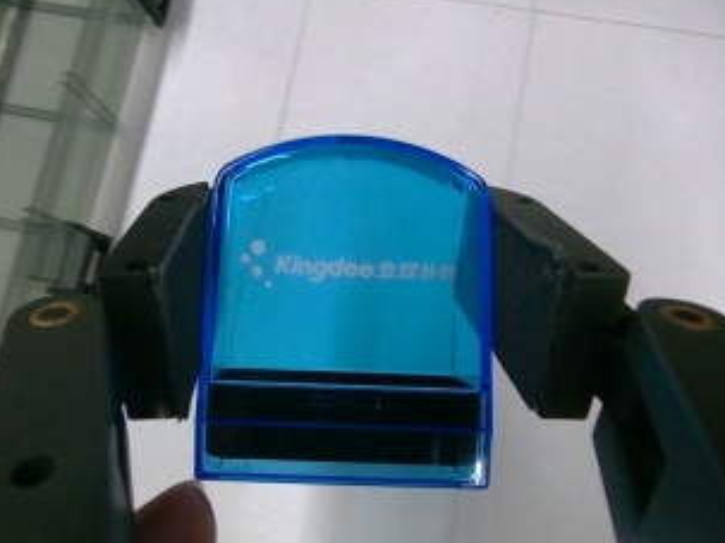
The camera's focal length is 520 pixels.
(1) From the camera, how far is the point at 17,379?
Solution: 5.6 cm
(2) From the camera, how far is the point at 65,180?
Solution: 17.5 cm
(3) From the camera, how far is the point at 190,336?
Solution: 8.1 cm
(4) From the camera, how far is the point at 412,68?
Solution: 21.7 cm
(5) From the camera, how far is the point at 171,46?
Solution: 21.3 cm
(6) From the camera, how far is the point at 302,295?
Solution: 8.6 cm
